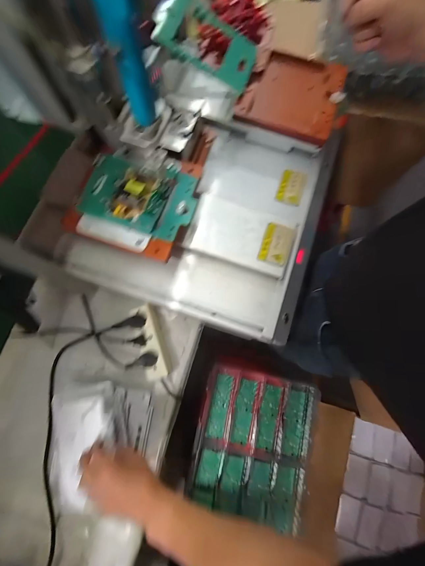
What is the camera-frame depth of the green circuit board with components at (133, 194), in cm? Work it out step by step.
Edges: (89, 177), (166, 201)
Physical span across the line of sight ≈ 14.4 cm
Span in pixels = sqrt((166 - 89)^2 + (201 - 177)^2) = 81 px
Focal length ≈ 250 px
Distance = focal length * physical span / span in pixels = 250 * 14.4 / 81 = 44.4 cm
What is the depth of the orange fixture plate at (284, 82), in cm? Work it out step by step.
Edges: (251, 76), (335, 112)
Physical span across the line of sight ≈ 19.5 cm
Span in pixels = sqrt((335 - 251)^2 + (112 - 76)^2) = 91 px
Distance = focal length * physical span / span in pixels = 250 * 19.5 / 91 = 53.6 cm
